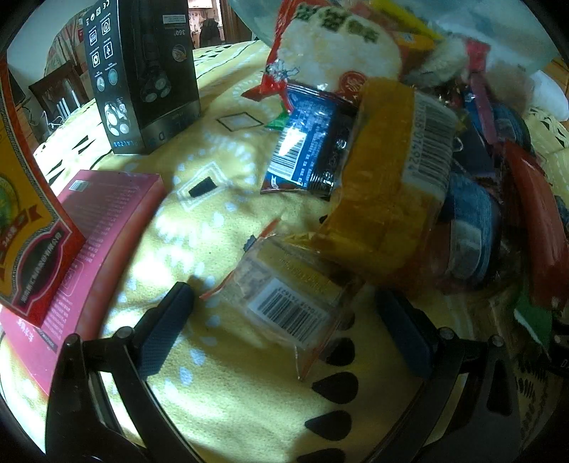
camera to the flat pink box distance pls
Measure in centimeters.
Answer: Its depth is about 10.4 centimetres.
Depth estimate for the barcode seen at (288, 303), please. Measure in centimeters.
Answer: About 9.2 centimetres from the camera.
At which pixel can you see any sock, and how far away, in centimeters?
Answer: I can't find the sock in this picture.
The dark blue packet seen at (313, 150) is how far from the camera in centimeters?
Answer: Roughly 12.2 centimetres from the viewpoint.
From this vantage point, how far off is the tall black box in centimeters?
Answer: Approximately 13.6 centimetres.
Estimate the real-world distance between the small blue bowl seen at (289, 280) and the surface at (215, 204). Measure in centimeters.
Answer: I can't see the small blue bowl here.
